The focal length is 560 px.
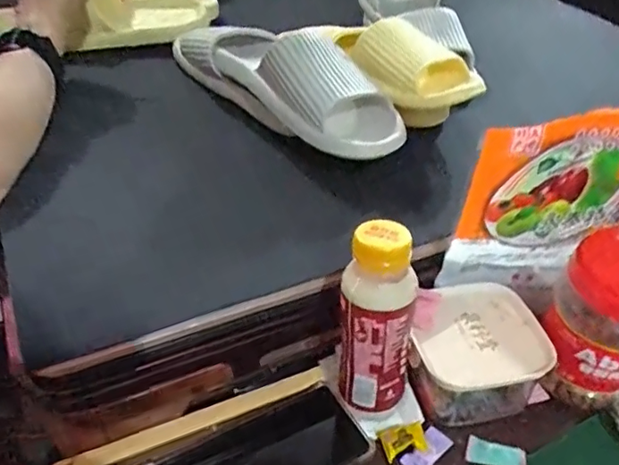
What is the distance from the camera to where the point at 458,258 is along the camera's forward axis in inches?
18.83

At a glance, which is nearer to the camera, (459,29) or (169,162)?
(169,162)

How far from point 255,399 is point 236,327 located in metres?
0.08

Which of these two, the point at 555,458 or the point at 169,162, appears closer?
the point at 555,458

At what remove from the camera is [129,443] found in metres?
0.44

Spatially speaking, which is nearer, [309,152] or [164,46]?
[309,152]

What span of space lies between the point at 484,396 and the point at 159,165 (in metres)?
0.39

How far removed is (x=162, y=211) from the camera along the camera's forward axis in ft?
1.94

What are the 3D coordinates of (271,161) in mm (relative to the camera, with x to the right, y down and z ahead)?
(-40, -76, 606)

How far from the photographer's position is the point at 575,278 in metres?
0.44

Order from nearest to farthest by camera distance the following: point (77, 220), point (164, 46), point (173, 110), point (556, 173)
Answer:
point (556, 173) → point (77, 220) → point (173, 110) → point (164, 46)

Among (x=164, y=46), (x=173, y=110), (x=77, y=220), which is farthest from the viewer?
(x=164, y=46)

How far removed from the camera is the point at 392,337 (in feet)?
1.32

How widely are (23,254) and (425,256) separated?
0.37m

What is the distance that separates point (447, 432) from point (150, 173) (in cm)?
37.7

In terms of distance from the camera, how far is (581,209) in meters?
0.46

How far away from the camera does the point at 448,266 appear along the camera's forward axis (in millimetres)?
485

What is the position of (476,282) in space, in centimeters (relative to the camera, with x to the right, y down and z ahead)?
(15.4, 4.6, 50.3)

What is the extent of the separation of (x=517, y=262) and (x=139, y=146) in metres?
0.39

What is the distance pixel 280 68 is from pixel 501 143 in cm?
26.9

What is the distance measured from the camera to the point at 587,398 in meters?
0.46

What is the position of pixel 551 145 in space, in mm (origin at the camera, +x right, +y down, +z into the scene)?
(180, -65, 407)

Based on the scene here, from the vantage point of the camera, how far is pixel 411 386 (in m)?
0.46
